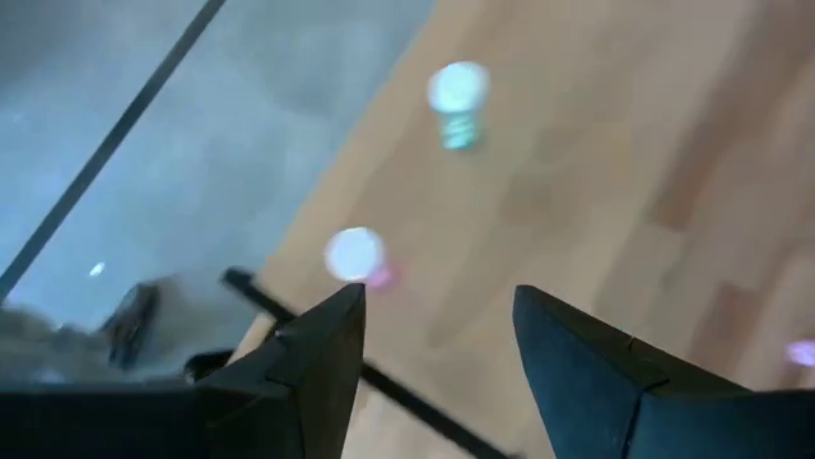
Should the end effector go left or right so it's aligned with the pink bottle?
Left.

How far must the jaws travel forward to reach the level of the pink bottle?
Roughly 9.4 centimetres.

